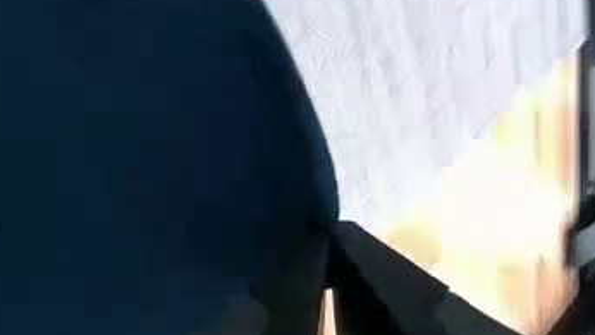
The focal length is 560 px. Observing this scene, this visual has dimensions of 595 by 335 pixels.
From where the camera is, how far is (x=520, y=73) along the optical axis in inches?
11.27

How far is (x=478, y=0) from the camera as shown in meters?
0.247

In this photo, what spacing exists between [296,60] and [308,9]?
0.67 inches

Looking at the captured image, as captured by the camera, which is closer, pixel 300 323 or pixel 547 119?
pixel 300 323

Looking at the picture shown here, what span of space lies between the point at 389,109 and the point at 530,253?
0.175 m

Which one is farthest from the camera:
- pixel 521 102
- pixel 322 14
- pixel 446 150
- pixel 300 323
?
pixel 521 102

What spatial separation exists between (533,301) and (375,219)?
0.182 meters

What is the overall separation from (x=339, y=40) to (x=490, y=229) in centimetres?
15.4

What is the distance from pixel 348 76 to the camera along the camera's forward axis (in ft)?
0.637

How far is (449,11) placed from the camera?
232 mm

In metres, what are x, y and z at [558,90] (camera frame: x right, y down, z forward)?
(0.149, -0.045, 0.322)

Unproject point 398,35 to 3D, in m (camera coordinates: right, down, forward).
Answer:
(0.038, -0.050, 0.210)

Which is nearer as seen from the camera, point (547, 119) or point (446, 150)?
point (446, 150)

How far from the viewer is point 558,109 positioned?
0.327m

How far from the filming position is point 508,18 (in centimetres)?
26.8

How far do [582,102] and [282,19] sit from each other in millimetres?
260

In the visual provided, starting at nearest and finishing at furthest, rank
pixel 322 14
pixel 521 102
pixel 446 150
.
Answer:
pixel 322 14
pixel 446 150
pixel 521 102

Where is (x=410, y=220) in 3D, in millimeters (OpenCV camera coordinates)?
(47, 22, 238)

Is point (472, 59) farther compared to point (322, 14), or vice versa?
point (472, 59)

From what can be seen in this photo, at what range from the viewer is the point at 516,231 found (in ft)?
1.037

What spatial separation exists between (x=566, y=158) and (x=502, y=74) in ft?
0.354

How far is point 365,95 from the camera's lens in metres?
0.202

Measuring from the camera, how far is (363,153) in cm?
20.7
